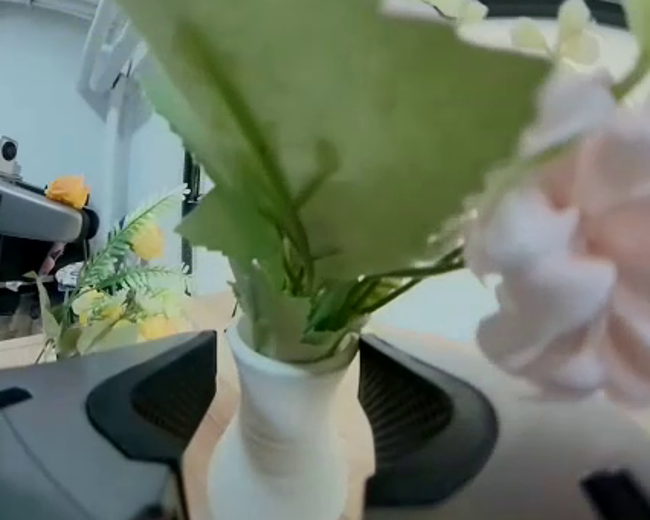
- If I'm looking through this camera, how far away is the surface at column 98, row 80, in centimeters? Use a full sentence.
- The depth of the surface at column 98, row 80 is 99.5 centimeters.
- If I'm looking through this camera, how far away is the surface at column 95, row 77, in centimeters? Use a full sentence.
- The depth of the surface at column 95, row 77 is 95.1 centimeters.
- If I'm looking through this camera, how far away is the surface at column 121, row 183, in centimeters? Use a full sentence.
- The depth of the surface at column 121, row 183 is 146.0 centimeters.
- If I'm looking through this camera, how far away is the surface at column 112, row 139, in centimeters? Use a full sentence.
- The depth of the surface at column 112, row 139 is 126.3 centimeters.
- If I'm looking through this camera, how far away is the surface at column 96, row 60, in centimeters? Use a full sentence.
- The depth of the surface at column 96, row 60 is 77.3 centimeters.
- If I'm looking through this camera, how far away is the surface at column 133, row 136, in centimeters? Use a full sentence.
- The depth of the surface at column 133, row 136 is 139.0 centimeters.
